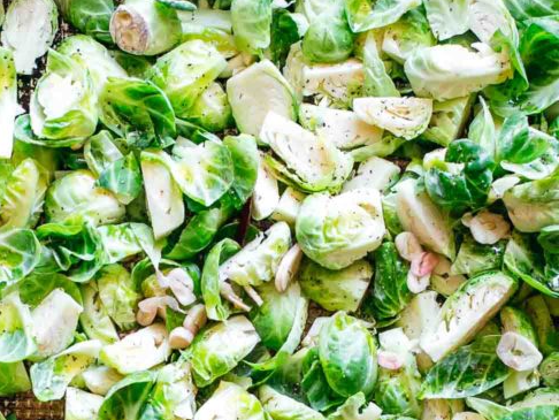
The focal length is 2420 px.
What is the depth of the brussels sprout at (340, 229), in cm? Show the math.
Endpoints: (294, 230), (386, 230)
Real size: about 3.2 cm
Apparent size = 386 - 294 = 92 px
Depth = focal length * real size / apparent size = 2420 * 3.2 / 92 = 84.2 cm
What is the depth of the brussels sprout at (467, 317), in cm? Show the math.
Endpoints: (420, 355), (506, 273)
Real size: about 4.2 cm
Apparent size = sqrt((506 - 420)^2 + (355 - 273)^2) = 119 px
Depth = focal length * real size / apparent size = 2420 * 4.2 / 119 = 85.4 cm
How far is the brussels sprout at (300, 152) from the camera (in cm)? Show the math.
Endpoints: (262, 125), (344, 183)
Real size: about 3.6 cm
Apparent size = sqrt((344 - 262)^2 + (183 - 125)^2) = 100 px
Depth = focal length * real size / apparent size = 2420 * 3.6 / 100 = 87.1 cm
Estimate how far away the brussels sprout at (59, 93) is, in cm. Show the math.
Endpoints: (60, 52), (60, 147)
Real size: about 3.3 cm
Apparent size = 147 - 52 = 95 px
Depth = focal length * real size / apparent size = 2420 * 3.3 / 95 = 84.1 cm
